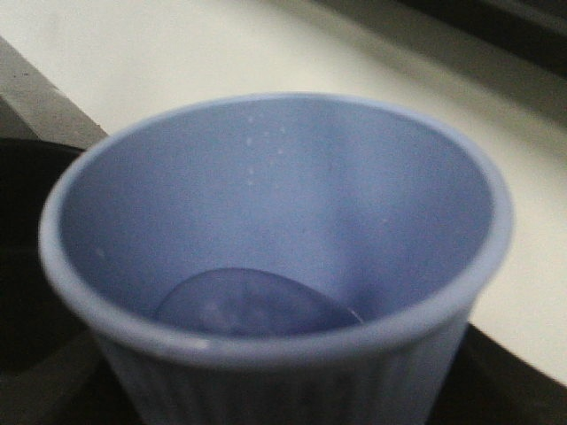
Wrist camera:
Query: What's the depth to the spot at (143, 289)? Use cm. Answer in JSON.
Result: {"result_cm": 11.1}
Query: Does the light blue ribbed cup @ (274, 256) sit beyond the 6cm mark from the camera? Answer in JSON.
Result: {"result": true}
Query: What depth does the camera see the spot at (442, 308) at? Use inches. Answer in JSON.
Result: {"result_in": 3.2}
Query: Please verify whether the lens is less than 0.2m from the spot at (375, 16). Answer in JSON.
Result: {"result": false}
